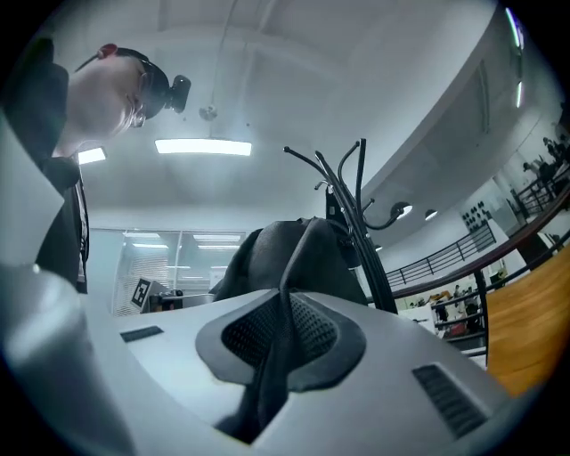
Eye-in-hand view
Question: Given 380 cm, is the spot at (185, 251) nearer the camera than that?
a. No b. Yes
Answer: b

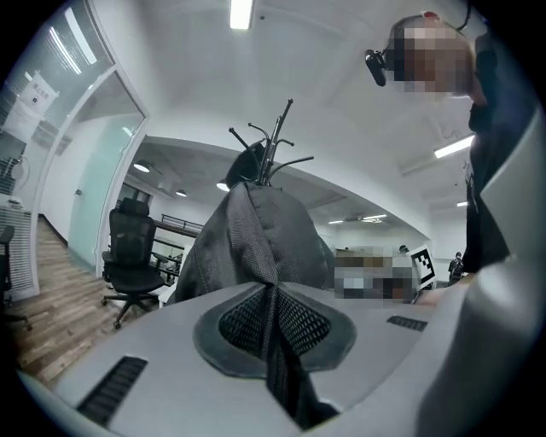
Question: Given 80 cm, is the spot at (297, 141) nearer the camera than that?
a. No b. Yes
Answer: a

